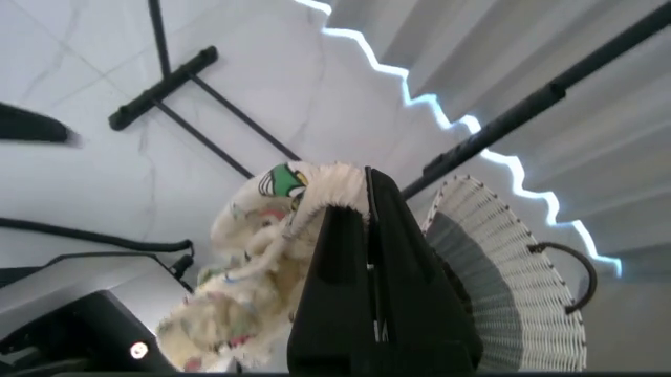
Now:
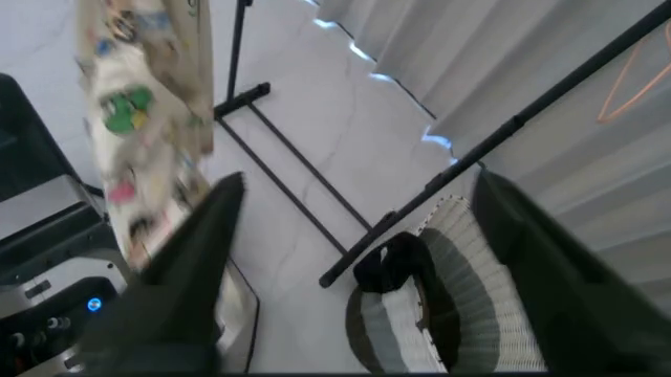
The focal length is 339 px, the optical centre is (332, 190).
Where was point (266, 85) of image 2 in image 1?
[211, 50]
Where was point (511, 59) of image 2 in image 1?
out of view
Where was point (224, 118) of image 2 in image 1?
[165, 101]
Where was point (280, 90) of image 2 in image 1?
[230, 54]
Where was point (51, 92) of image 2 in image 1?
out of view
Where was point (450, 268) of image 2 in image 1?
[456, 251]
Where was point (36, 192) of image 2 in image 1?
out of view
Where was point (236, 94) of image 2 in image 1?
[174, 68]
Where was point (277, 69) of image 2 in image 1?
[219, 28]
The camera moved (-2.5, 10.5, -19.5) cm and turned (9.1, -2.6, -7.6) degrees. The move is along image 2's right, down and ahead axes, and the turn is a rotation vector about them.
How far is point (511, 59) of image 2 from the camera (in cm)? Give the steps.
Match in image 1: out of view, so can't triangulate
Depth by eye ≈ 128.4 cm
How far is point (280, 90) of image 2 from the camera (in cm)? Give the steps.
Match in image 1: (230, 54)
Lens distortion: small
Without the rotation = (230, 54) rotated by (-9.1, 2.6, 7.6) degrees = (265, 104)
Disparity in x = 265 - 280 = -15 px
Pixels from centre = 265 - 332 = -67 px
Depth = (focal length × move right - pixels from centre × move ahead) / disparity = (339 × (-2.5) - (-67) × (-19.5)) / (-15) = (-847.5 - 1306.5) / (-15) = -2154 / (-15) = 143.6 cm
